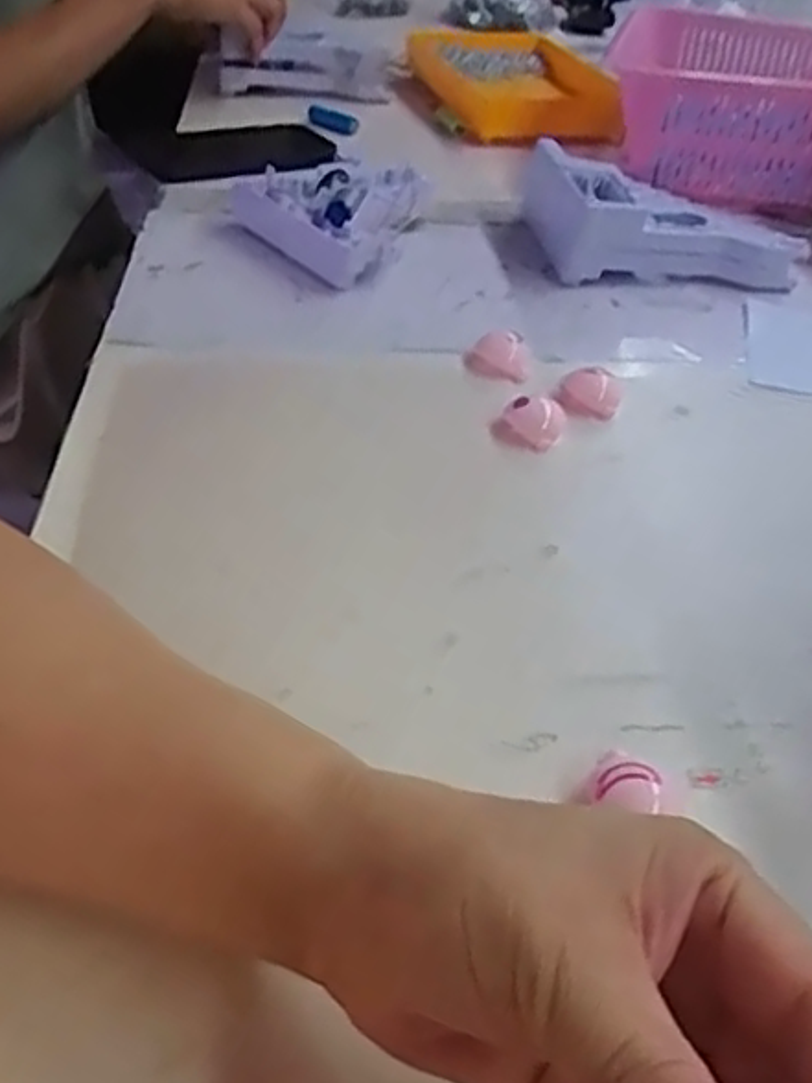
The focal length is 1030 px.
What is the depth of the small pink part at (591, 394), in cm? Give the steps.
Endpoints: (555, 394), (621, 393)
True size: about 3.4 cm
Apparent size = sqrt((621 - 555)^2 + (394 - 393)^2) = 66 px
Depth = focal length * true size / apparent size = 1030 * 3.4 / 66 = 53.1 cm
